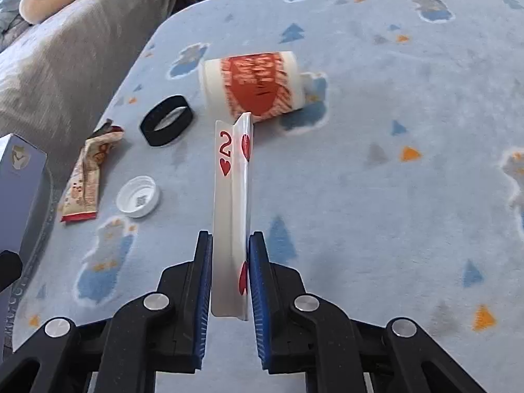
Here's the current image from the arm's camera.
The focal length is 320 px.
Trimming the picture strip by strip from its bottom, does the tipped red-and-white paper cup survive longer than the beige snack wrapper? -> yes
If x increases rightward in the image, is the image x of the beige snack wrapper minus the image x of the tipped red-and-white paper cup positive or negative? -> negative
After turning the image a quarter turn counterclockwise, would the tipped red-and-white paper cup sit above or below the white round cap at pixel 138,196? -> above
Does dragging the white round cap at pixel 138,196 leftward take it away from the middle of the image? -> yes
